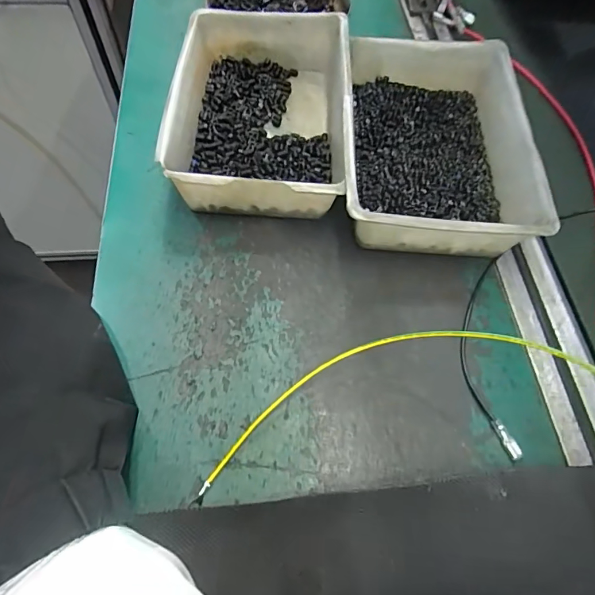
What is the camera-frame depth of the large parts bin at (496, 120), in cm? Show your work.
Opposite edges: (451, 42), (453, 255)
Actual size parallel to the image plane ≈ 17.1 cm
Size in pixels = √((453 − 451)² + (255 − 42)²) = 213 px
Focal length ≈ 430 px
Distance from the camera = focal length × actual size ÷ size in pixels = 430 × 17.1 ÷ 213 = 34.5 cm
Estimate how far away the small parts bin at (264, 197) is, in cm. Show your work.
Opposite edges: (255, 13), (255, 215)
Actual size parallel to the image plane ≈ 16.9 cm
Size in pixels = 215 − 13 = 202 px
Distance from the camera = focal length × actual size ÷ size in pixels = 430 × 16.9 ÷ 202 = 36.0 cm
